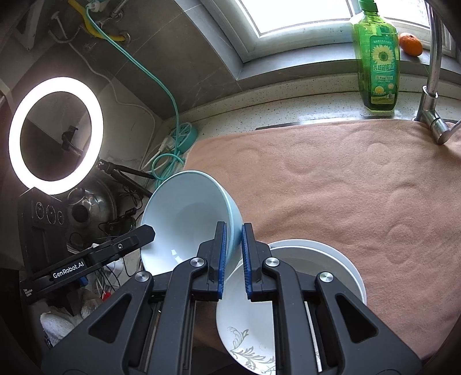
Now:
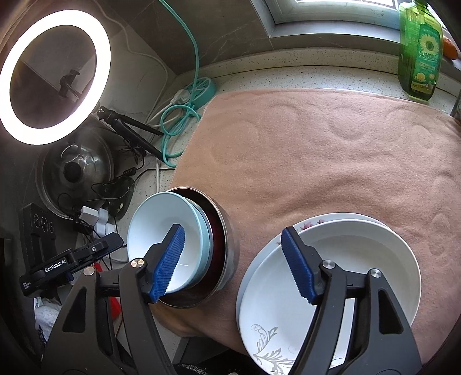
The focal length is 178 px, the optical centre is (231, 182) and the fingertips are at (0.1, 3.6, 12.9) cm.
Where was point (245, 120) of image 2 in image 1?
[218, 165]
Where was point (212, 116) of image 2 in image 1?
[192, 164]
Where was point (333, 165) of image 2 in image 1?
[286, 199]
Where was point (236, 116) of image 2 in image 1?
[211, 163]
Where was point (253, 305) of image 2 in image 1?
[225, 311]
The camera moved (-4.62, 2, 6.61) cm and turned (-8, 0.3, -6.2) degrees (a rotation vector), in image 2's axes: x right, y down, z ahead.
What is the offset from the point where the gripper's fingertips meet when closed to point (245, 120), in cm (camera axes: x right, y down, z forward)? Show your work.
In image 1: (218, 165)
Lens distortion: small
With the camera's turn undone = (218, 165) rotated by (8, -0.3, 6.2) degrees = (220, 138)
Shift in x = 220 − 245 = -25 px
Pixels from centre = 220 − 231 = -11 px
Depth = (focal length × move right − pixels from centre × move ahead) / shift = (178 × (-4.62) − (-11) × 6.61) / (-25) = (-822.36 − (-72.71)) / (-25) = -749.65 / (-25) = 30.0 cm
Right of the camera ≈ 2.6 cm
Down from the camera ≈ -11.0 cm
Offset = (right, down, depth) − fingertips = (2.6, -11.0, 30.0) − (0.1, 3.6, 12.9) = (2.5, -14.6, 17.1) cm
If I closed now, would that point be between the fingertips? no
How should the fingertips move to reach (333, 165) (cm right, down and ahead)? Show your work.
In image 1: (286, 199)
Lens distortion: too large to triangulate
Depth by eye ≈ 19.6 cm
Right of the camera ≈ 12.8 cm
Down from the camera ≈ -2.1 cm
Offset = (right, down, depth) − fingertips = (12.8, -2.1, 19.6) − (0.1, 3.6, 12.9) = (12.7, -5.7, 6.7) cm
If I closed now, would that point be between the fingertips? no
